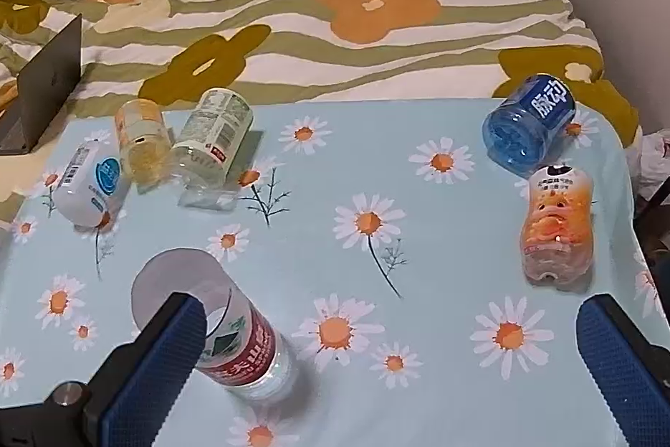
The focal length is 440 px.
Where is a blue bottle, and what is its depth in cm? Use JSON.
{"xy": [520, 133], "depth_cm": 38.0}
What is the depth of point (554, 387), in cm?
28.4
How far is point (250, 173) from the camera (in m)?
0.427
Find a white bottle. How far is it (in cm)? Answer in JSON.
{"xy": [86, 191], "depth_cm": 36.2}
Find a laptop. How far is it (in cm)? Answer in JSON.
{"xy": [46, 80], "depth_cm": 75.0}
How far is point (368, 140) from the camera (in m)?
0.448
